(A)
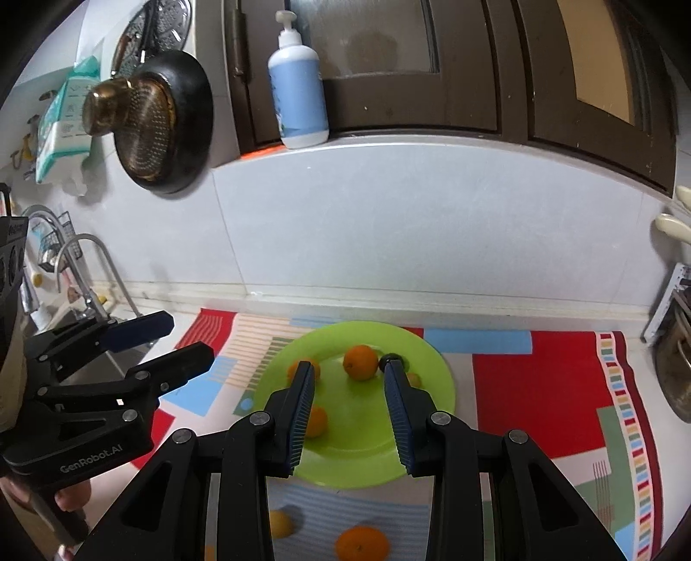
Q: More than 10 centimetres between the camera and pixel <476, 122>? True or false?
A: true
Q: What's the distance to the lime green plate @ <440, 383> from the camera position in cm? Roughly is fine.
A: Roughly 27 centimetres.
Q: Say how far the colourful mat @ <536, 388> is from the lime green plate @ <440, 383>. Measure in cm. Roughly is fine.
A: Roughly 13 centimetres in a straight line.
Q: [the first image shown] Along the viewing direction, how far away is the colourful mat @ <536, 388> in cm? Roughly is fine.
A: Looks like 25 centimetres.
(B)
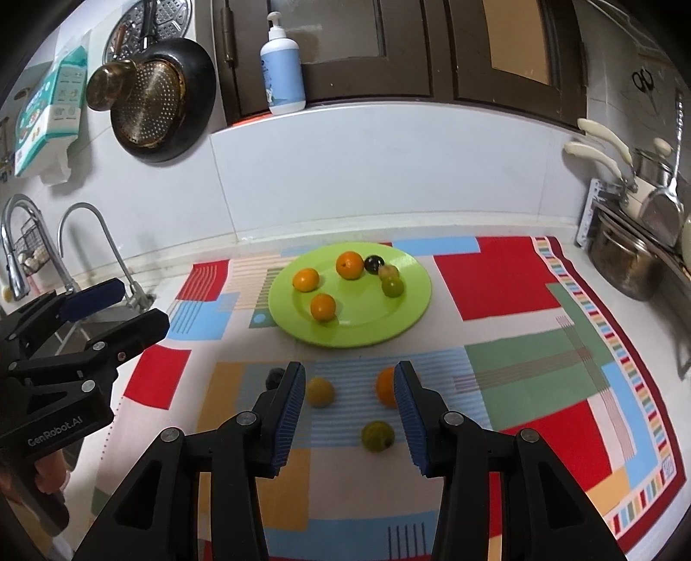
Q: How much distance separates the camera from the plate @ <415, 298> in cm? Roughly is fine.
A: Estimated at 33 centimetres.
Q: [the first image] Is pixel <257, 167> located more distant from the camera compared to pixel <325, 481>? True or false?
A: true
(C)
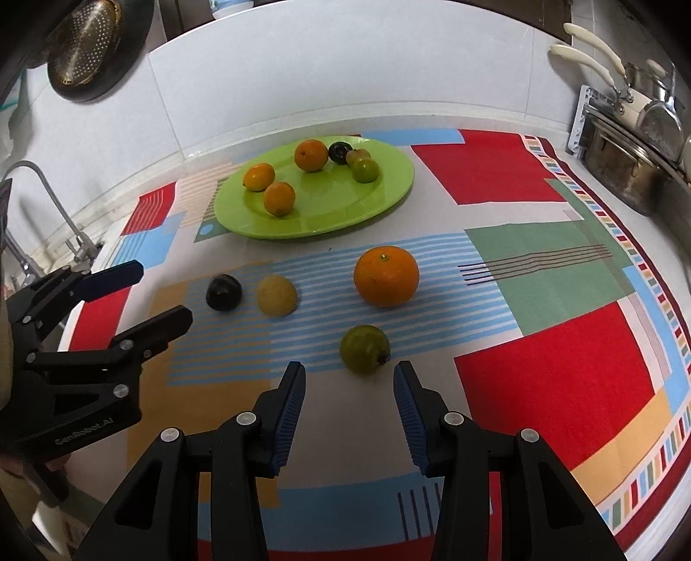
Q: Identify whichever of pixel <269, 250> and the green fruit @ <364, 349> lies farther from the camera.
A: Pixel <269, 250> is further away.
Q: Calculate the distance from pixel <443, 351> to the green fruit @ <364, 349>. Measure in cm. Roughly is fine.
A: They're about 5 centimetres apart.
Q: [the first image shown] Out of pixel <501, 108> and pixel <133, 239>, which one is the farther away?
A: Pixel <133, 239>, it's more distant.
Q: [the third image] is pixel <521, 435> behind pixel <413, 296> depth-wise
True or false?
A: false
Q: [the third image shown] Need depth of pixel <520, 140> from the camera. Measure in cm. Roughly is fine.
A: Estimated at 32 centimetres.
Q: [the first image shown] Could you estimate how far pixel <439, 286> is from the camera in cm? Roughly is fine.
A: Pixel <439, 286> sits about 33 centimetres away.
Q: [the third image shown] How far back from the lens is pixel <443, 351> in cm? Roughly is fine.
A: I'd estimate 15 centimetres.
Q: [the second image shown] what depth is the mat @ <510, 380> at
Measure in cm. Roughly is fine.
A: Depth: 24 centimetres.
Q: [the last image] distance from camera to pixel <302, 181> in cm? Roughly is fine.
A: Looks like 28 centimetres.
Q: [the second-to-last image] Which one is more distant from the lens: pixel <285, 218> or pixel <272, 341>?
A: Pixel <285, 218>, I'd say.
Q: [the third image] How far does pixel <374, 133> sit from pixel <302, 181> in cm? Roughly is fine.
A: I'd say 14 centimetres.
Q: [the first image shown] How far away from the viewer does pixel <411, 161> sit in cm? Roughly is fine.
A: The camera is 24 centimetres from pixel <411, 161>.
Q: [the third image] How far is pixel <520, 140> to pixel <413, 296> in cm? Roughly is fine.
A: ~39 centimetres
